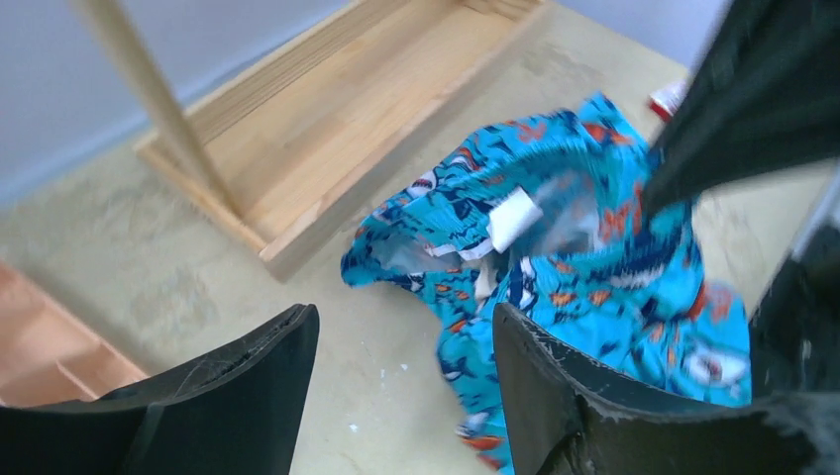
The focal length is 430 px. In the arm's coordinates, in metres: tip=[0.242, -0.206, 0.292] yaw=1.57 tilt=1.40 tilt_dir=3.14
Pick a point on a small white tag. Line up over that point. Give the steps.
Small white tag: pixel (517, 213)
Where the gripper would land: (411, 435)
Gap right in the image ≈ 0.057 m
Gap up in the image ≈ 0.077 m
Image right, in the arm's axes = (cos(yaw), sin(yaw)) = (cos(1.57), sin(1.57)) = (0.001, 1.000)
Image up, in the arm's axes = (-sin(yaw), cos(yaw)) = (-1.000, 0.001)
Move = gap right × image right + gap up × image up = 0.057 × (0.001, 1.000) + 0.077 × (-1.000, 0.001) = (-0.077, 0.057) m
Goal = tip + move = (0.242, -0.206) + (-0.077, 0.057) = (0.165, -0.149) m
Distance to move = √((-0.077)² + 0.057²) = 0.096 m
Lined up to begin with (within 0.02 m)? 0.096 ≥ 0.02, so no
